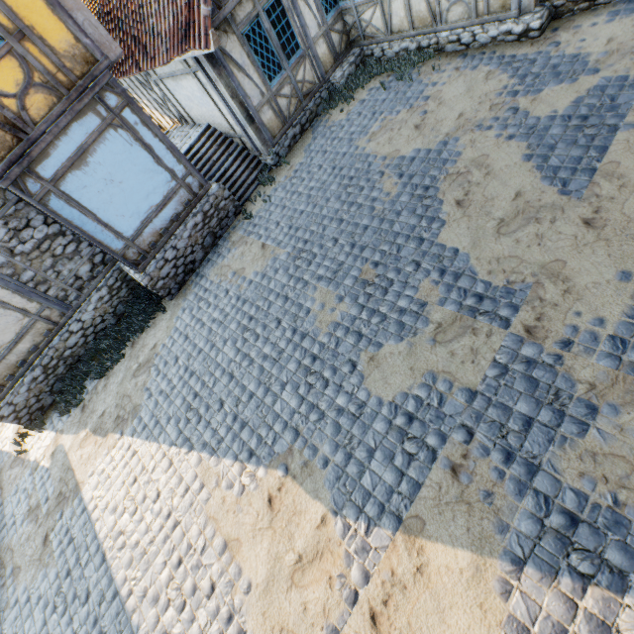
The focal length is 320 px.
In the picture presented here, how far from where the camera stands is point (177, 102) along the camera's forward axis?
31.3 feet

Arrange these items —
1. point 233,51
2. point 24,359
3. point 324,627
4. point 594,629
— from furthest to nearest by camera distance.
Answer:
point 24,359 → point 233,51 → point 324,627 → point 594,629

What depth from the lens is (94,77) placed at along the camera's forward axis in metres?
6.22

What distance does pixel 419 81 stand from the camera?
328 inches

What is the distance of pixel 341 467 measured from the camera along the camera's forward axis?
4789mm

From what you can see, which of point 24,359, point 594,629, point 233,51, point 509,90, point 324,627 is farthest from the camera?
point 24,359

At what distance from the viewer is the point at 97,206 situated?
699cm

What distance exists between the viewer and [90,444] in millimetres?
7527

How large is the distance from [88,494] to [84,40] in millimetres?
9073

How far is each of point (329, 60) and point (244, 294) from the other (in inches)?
306

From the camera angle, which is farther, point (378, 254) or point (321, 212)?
point (321, 212)

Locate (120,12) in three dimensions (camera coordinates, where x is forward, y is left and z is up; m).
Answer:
(8.22, 5.10, 7.90)

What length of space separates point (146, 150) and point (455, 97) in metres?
7.28

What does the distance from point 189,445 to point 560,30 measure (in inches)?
464

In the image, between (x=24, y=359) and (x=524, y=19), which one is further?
(x=24, y=359)

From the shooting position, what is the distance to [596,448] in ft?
12.0

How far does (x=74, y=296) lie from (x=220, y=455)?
6.34 meters

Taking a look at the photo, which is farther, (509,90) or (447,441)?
(509,90)

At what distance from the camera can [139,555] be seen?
562cm

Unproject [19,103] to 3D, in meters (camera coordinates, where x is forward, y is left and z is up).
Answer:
(5.69, 5.34, 3.83)

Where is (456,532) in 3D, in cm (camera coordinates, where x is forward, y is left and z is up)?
(386, -169, -262)

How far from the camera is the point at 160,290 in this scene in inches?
331

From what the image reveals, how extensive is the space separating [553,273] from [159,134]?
838cm
